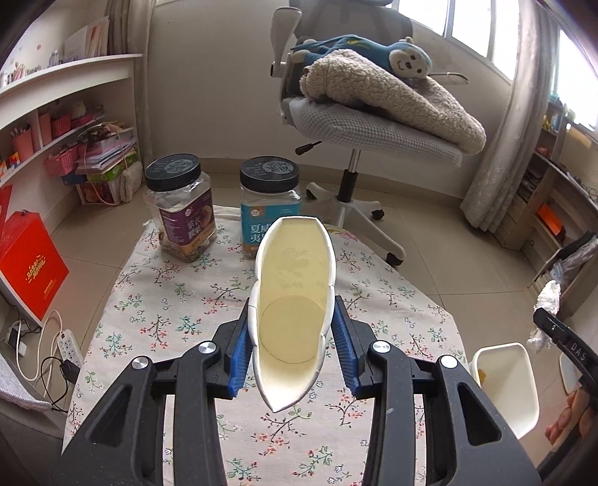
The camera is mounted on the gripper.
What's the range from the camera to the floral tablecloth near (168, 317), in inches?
11.7 inches.
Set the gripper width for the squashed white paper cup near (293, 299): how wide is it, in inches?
1.4 inches.
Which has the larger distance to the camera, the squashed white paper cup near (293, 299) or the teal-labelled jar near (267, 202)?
The teal-labelled jar.
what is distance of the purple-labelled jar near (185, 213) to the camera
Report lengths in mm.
317 millimeters.
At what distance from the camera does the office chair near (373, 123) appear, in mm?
385 millimeters.
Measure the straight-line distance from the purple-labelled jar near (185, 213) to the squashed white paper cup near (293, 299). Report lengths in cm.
27.6 centimeters.
